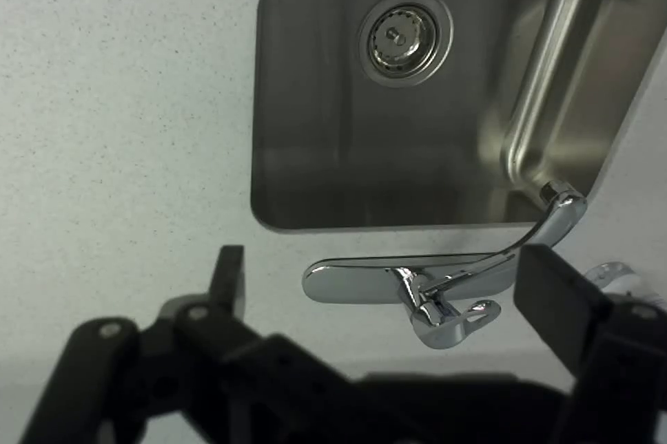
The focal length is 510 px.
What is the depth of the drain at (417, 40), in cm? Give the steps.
Physical size ≈ 11.1 cm
Edge pixels: (361, 40), (451, 40)
Apparent size = 451 - 361 = 90 px
Distance from the camera = focal length * physical size / apparent size = 510 * 11.1 / 90 = 62.9 cm
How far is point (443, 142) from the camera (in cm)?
66.3
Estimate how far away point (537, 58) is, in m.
0.608
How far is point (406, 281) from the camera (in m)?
0.569
